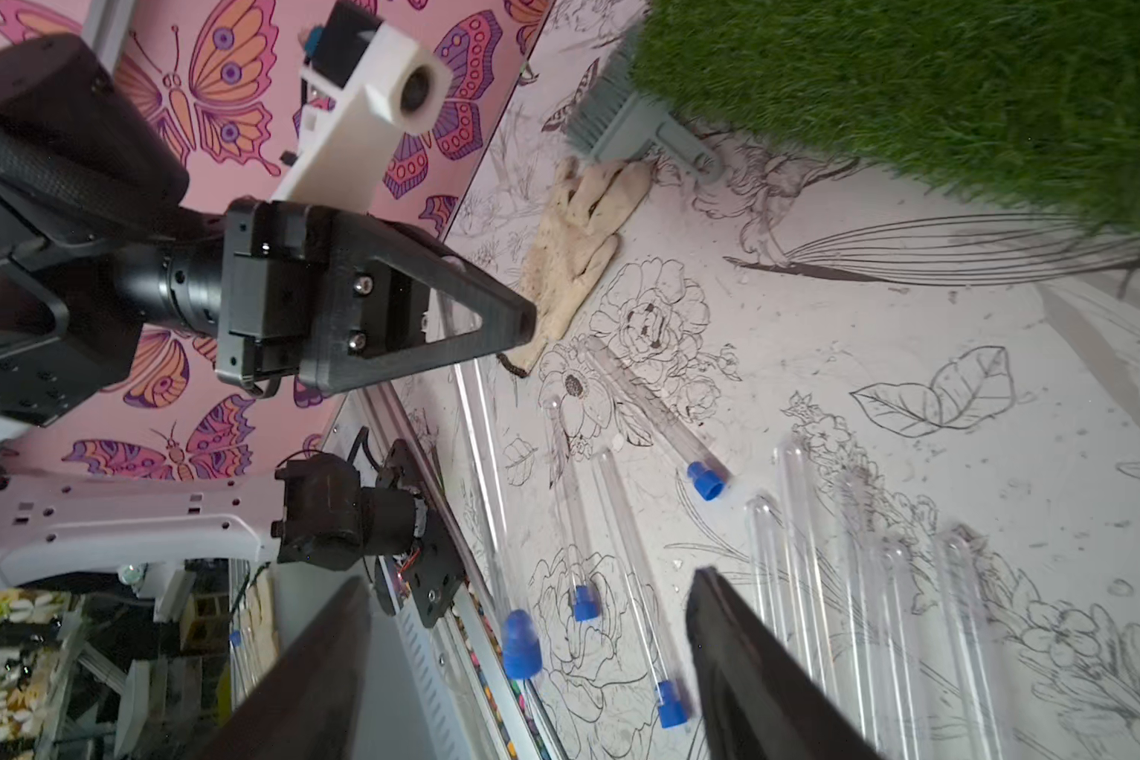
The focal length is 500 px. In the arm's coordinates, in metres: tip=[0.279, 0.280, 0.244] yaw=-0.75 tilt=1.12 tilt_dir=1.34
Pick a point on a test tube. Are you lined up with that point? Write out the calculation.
Test tube: at (625, 526)
Where the gripper would land if lowered straight down: (883, 586)
Gap right in the image ≈ -0.154 m
Gap up in the image ≈ 0.032 m
Image right, in the arm's axes = (cos(yaw), sin(yaw)) = (cos(-0.75), sin(-0.75)) = (0.732, -0.682)
Image up, in the arm's axes = (-sin(yaw), cos(yaw)) = (0.682, 0.732)
Move = gap right × image right + gap up × image up = -0.154 × (0.732, -0.682) + 0.032 × (0.682, 0.732) = (-0.091, 0.128) m
Target = tip + move = (0.279, 0.280) + (-0.091, 0.128) = (0.188, 0.408) m
Distance to move = √((-0.091)² + 0.128²) = 0.157 m
Lined up (within 0.02 m)? 0.157 ≥ 0.02, so no
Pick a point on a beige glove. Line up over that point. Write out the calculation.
Beige glove: at (595, 197)
Where the gripper would land if lowered straight down: (883, 586)
Gap right in the image ≈ -0.145 m
Gap up in the image ≈ 0.285 m
Image right, in the arm's axes = (cos(yaw), sin(yaw)) = (cos(-0.75), sin(-0.75)) = (0.732, -0.682)
Image up, in the arm's axes = (-sin(yaw), cos(yaw)) = (0.682, 0.732)
Move = gap right × image right + gap up × image up = -0.145 × (0.732, -0.682) + 0.285 × (0.682, 0.732) = (0.088, 0.308) m
Target = tip + move = (0.279, 0.280) + (0.088, 0.308) = (0.367, 0.588) m
Distance to move = √(0.088² + 0.308²) = 0.320 m
Lined up already (within 0.02 m)? 0.320 ≥ 0.02, so no
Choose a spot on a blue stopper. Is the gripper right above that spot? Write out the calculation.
Blue stopper: at (669, 706)
Where the gripper would land if lowered straight down: (883, 586)
Gap right in the image ≈ -0.123 m
Gap up in the image ≈ -0.061 m
Image right, in the arm's axes = (cos(yaw), sin(yaw)) = (cos(-0.75), sin(-0.75)) = (0.732, -0.682)
Image up, in the arm's axes = (-sin(yaw), cos(yaw)) = (0.682, 0.732)
Move = gap right × image right + gap up × image up = -0.123 × (0.732, -0.682) + (-0.061) × (0.682, 0.732) = (-0.132, 0.039) m
Target = tip + move = (0.279, 0.280) + (-0.132, 0.039) = (0.147, 0.319) m
Distance to move = √((-0.132)² + 0.039²) = 0.138 m
Lined up (within 0.02 m)? 0.138 ≥ 0.02, so no
